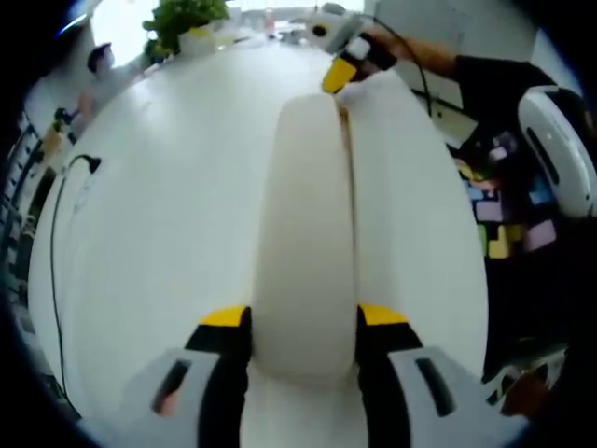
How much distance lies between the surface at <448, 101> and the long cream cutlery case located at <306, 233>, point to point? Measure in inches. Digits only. 93.5
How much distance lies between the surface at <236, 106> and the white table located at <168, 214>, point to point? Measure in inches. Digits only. 7.0
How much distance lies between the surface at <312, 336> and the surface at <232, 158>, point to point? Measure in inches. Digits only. 6.9
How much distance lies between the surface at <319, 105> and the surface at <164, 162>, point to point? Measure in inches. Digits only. 7.6
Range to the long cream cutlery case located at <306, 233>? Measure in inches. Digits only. 4.4
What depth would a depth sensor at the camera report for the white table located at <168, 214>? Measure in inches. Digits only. 6.1
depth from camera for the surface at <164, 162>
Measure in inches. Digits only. 7.4
